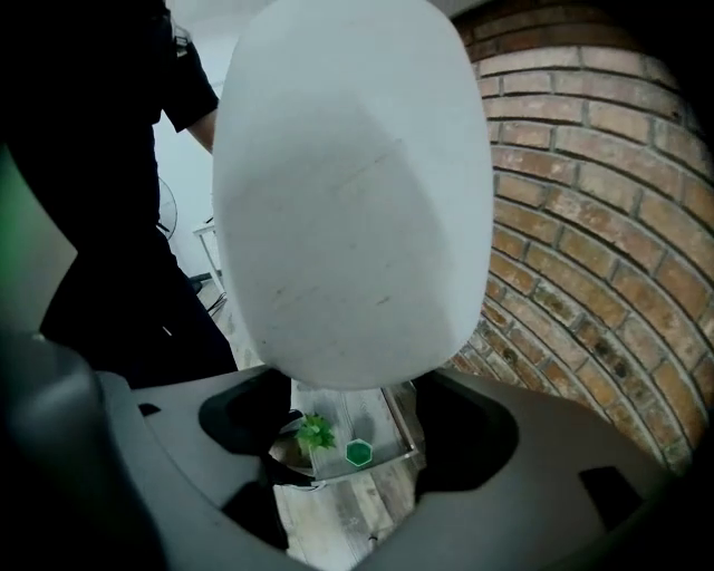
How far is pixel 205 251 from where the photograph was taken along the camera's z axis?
120.2cm

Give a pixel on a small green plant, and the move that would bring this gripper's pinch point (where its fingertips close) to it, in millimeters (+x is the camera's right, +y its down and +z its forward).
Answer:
(315, 433), offset (-101, 357, 262)

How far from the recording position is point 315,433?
36.9 centimetres

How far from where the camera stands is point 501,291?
0.340 metres

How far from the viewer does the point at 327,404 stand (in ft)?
1.646

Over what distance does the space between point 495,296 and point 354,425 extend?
0.557 meters

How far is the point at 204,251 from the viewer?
1.200m

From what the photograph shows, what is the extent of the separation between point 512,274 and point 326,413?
66.2cm

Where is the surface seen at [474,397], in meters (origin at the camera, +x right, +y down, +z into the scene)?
(0.040, 0.038, 0.043)

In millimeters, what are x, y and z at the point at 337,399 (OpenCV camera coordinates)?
(-59, 400, 515)

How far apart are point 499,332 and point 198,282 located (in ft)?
9.051

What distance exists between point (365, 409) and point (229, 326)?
4.372ft

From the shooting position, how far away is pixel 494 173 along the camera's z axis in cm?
28.1

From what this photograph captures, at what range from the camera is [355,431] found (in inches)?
16.89

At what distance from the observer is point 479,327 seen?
1.378 feet
